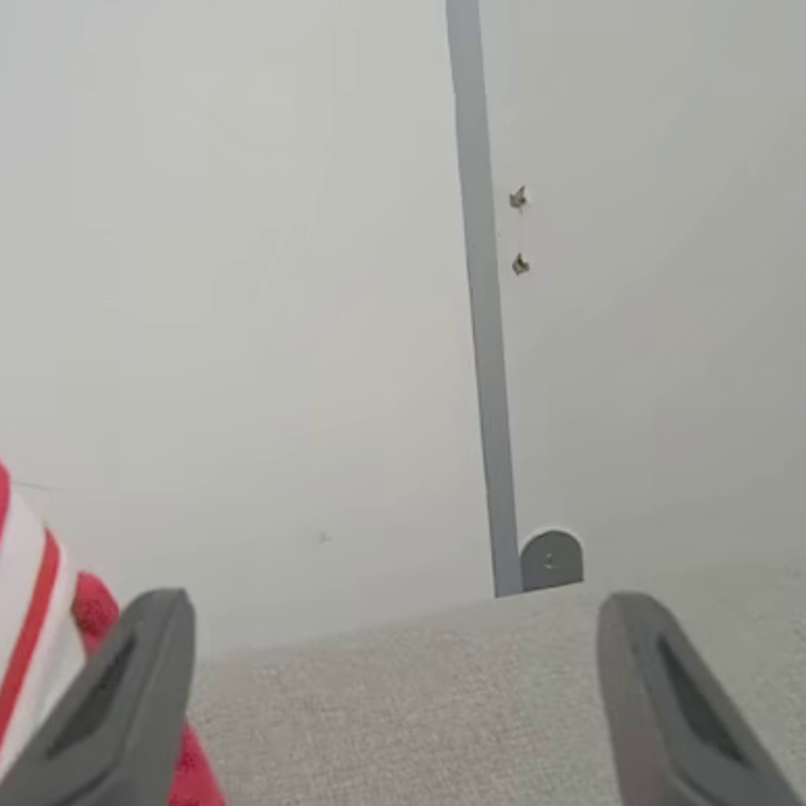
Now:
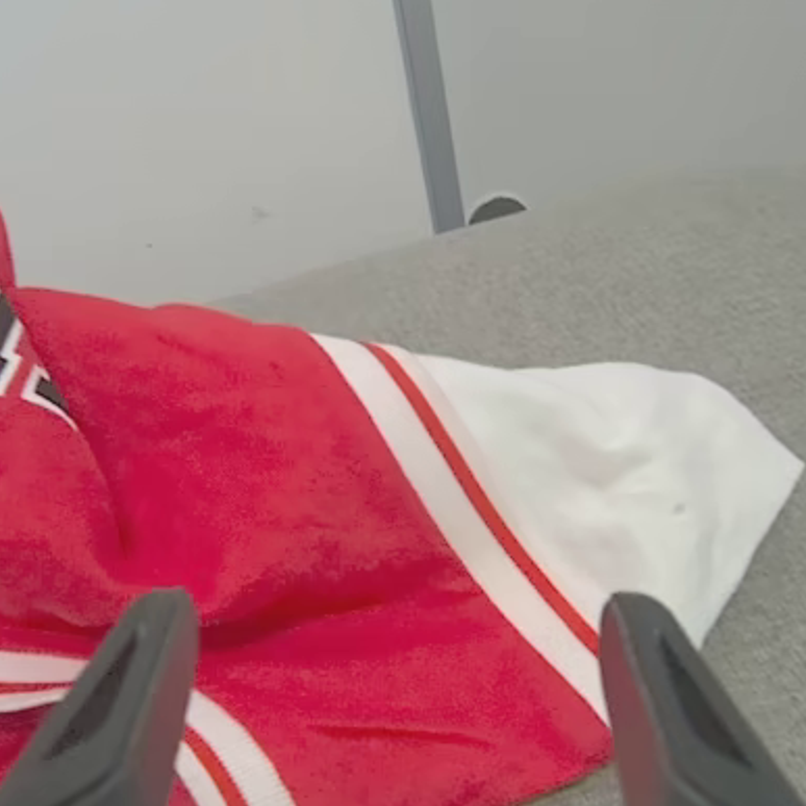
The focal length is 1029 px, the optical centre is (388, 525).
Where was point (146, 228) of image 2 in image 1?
[205, 543]
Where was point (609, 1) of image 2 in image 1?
[671, 364]
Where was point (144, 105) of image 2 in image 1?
[221, 430]
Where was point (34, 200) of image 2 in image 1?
[97, 510]
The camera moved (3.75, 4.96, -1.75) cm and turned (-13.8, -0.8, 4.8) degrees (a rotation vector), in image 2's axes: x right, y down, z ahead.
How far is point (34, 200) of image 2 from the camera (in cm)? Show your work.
In image 1: (97, 510)
Lens distortion: small
Without the rotation = (97, 510) rotated by (13.8, 0.8, -4.8) degrees = (93, 282)
Shift in y = 282 - 200 = 82 px
Pixels from centre = 282 - 525 = -243 px
Depth = (focal length × move down - pixels from centre × move ahead) / shift = (1029 × 4.96 - (-243) × (-1.75)) / 82 = (5103.84 - 425.25) / 82 = 4678.59 / 82 = 57.1 cm
